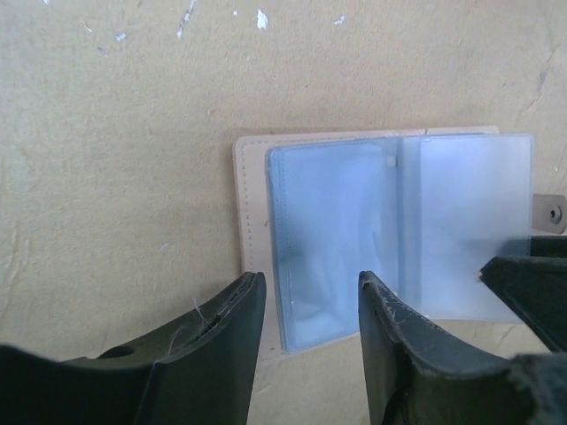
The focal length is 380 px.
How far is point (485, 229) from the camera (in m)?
0.184
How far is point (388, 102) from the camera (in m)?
0.189
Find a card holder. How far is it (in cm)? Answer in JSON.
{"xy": [403, 207], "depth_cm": 19.2}
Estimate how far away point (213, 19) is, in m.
0.145
